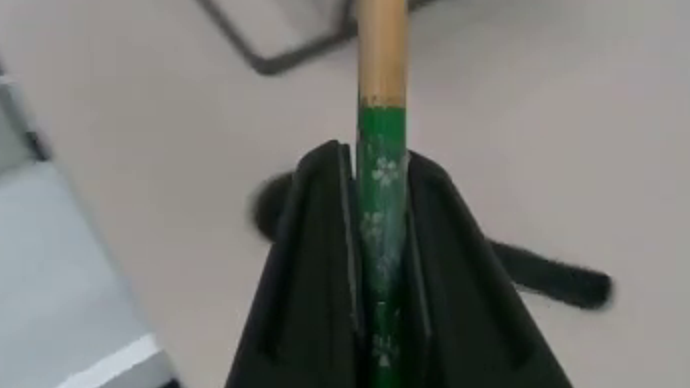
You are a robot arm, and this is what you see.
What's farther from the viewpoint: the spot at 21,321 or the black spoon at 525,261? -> The spot at 21,321
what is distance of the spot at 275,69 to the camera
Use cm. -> 35.8 centimetres
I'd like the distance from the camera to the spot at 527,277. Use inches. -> 12.4 inches
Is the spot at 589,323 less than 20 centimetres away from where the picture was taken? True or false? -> False
